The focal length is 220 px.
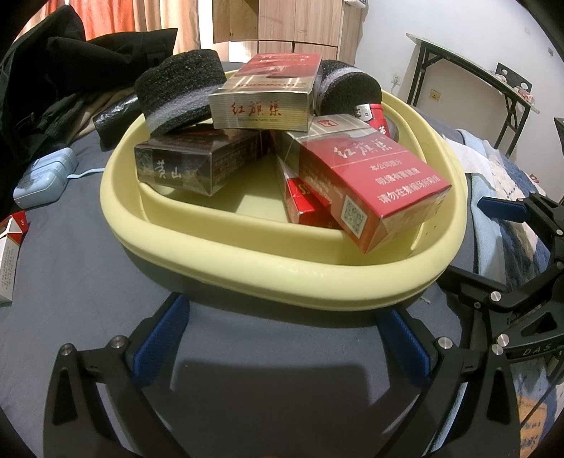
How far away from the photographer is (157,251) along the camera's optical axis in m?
0.07

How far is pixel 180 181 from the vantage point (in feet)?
0.34

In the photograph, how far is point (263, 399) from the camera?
0.254ft

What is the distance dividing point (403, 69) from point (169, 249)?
2.05 meters

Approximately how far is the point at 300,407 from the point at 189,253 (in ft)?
0.27

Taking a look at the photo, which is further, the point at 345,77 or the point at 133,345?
the point at 345,77

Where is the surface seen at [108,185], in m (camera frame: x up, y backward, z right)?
(0.026, -0.097, -0.101)

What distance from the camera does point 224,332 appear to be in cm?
9.6

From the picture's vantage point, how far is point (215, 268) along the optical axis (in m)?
0.07

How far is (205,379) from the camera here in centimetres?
8.1

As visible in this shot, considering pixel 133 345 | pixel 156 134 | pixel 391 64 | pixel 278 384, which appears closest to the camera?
pixel 133 345

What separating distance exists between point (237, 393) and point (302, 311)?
0.05m

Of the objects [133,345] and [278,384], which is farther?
[278,384]

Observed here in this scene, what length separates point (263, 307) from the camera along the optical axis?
10.5cm

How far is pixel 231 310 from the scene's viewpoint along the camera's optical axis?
103 millimetres

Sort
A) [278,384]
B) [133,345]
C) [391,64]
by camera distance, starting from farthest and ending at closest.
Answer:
[391,64] > [278,384] > [133,345]

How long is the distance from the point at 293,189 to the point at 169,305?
82mm

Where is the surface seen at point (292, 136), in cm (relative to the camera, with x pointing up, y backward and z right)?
(4.5, -9.9, 0.5)

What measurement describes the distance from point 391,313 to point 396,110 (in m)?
0.20

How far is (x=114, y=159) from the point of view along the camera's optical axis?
0.11 meters

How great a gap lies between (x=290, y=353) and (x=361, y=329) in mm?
39

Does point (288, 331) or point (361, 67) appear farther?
point (361, 67)

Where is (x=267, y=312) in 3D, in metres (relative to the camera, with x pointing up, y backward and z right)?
(-0.041, -0.104, -0.007)
